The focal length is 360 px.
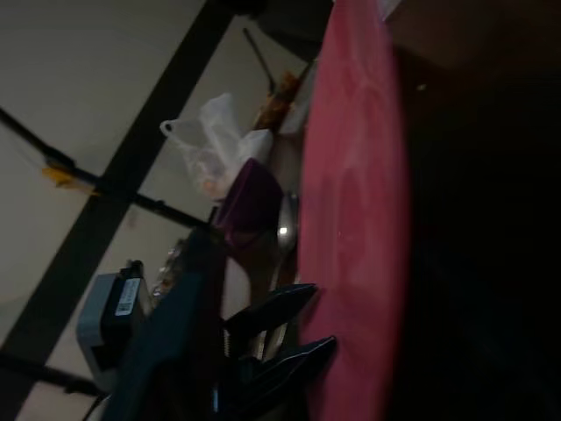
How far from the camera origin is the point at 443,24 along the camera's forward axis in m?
0.276

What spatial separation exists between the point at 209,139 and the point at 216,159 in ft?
0.140

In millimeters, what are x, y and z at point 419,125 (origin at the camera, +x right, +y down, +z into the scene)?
(94, -52, 241)

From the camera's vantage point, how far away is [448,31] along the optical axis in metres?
0.263

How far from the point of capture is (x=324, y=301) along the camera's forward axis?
0.215 m

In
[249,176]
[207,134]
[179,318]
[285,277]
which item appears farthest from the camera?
[207,134]

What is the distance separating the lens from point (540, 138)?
0.147 m

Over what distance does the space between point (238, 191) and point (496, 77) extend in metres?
0.266

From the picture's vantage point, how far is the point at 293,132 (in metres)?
0.591

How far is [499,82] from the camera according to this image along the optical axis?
18.7cm

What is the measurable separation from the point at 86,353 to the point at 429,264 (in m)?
0.180

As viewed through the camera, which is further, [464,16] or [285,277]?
[285,277]

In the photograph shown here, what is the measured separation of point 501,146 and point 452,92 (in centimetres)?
7.2

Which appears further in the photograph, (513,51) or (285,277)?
(285,277)

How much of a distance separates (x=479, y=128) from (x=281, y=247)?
8.29 inches

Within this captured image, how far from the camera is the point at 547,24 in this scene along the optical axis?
0.174 m

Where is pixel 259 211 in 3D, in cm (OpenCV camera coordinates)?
(-2.4, 1.0, 40.8)

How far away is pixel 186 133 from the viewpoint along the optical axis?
84.9 centimetres

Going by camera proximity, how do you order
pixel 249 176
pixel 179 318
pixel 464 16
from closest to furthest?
1. pixel 179 318
2. pixel 464 16
3. pixel 249 176

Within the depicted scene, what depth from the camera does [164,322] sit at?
69mm

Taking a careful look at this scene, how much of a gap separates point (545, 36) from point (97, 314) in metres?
0.263

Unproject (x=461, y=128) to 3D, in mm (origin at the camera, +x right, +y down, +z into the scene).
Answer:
(101, -42, 199)

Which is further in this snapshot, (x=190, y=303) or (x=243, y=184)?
(x=243, y=184)
